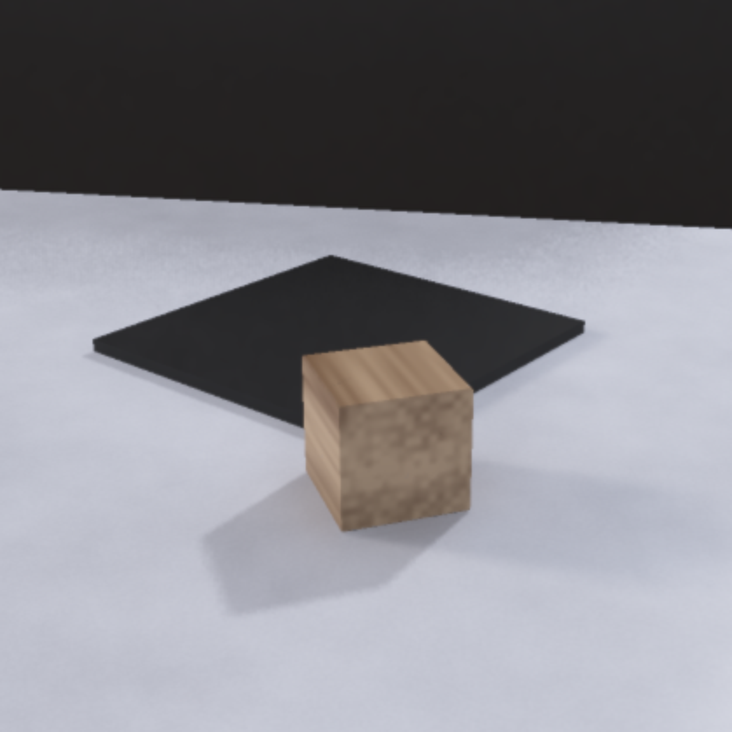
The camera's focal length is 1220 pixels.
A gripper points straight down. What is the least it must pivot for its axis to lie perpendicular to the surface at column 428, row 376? Approximately 0 degrees
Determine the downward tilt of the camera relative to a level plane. Approximately 23 degrees
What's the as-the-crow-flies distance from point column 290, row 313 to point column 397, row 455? Approximately 12.1 centimetres
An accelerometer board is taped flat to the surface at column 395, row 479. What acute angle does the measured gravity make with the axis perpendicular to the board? Approximately 90 degrees
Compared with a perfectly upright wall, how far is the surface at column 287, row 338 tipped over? Approximately 90 degrees
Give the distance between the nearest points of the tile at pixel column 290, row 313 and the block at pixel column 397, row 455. Approximately 0.5 centimetres
